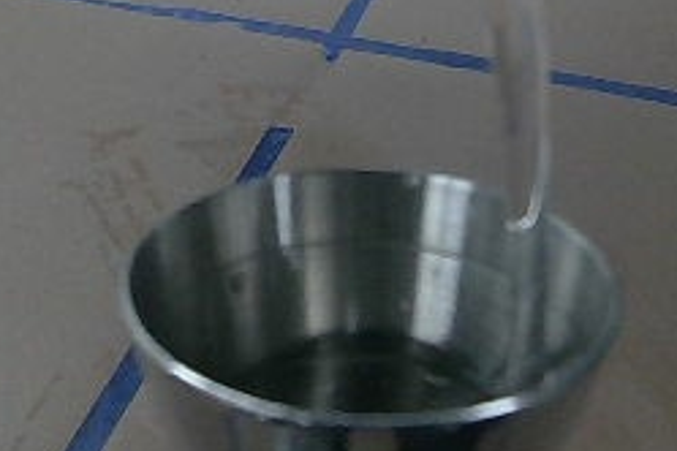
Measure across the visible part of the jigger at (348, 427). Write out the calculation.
Physical span ~ 3.5 cm
Edges: (167, 427), (569, 427)
Apparent span = 569 - 167 = 402 px
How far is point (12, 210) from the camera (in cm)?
48.0
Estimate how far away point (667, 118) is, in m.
0.52
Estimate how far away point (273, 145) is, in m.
0.51
